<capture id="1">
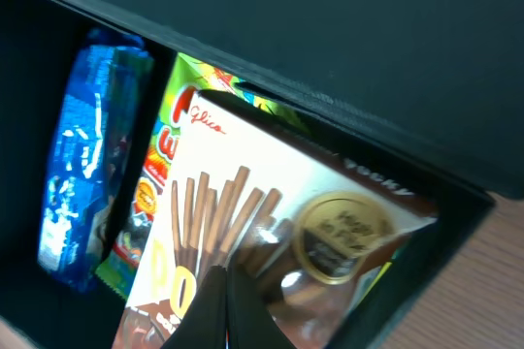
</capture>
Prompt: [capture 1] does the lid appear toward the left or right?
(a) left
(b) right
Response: b

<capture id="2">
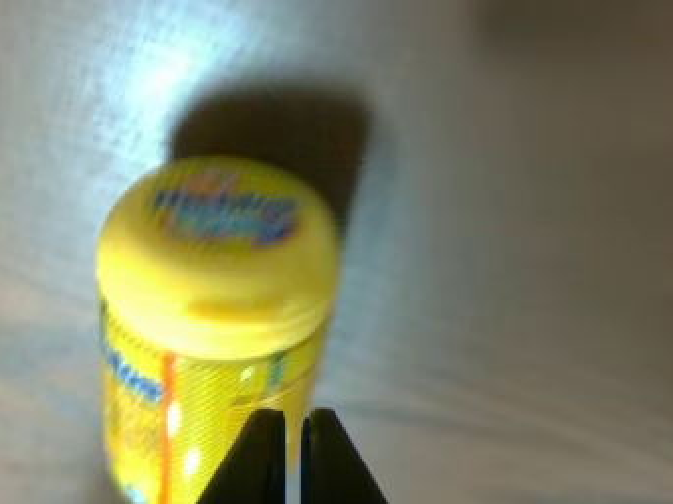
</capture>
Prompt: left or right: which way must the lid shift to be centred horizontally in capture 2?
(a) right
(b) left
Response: a

